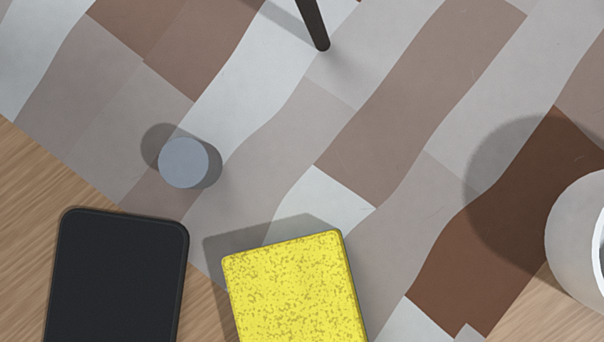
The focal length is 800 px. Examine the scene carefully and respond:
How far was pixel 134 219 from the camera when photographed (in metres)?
0.467

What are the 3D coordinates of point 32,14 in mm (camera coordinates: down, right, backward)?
(-95, -163, -486)

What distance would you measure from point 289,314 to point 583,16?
234mm

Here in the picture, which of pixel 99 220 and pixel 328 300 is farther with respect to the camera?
pixel 99 220

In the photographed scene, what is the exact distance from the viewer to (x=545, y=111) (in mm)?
454

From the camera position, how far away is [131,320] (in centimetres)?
46.5

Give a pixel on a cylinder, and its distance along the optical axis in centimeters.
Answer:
[189,163], 43.5 centimeters

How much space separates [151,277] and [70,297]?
50 mm

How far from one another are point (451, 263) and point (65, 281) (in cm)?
22.4

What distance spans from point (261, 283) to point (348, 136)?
0.100m

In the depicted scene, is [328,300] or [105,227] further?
[105,227]

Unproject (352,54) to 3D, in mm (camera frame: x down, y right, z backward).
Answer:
(-67, 30, -466)

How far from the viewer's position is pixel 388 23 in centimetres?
46.5

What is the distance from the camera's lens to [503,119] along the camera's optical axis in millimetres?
456

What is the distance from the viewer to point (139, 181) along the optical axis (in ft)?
1.562

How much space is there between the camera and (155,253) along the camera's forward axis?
1.527 ft

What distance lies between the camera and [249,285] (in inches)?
16.95
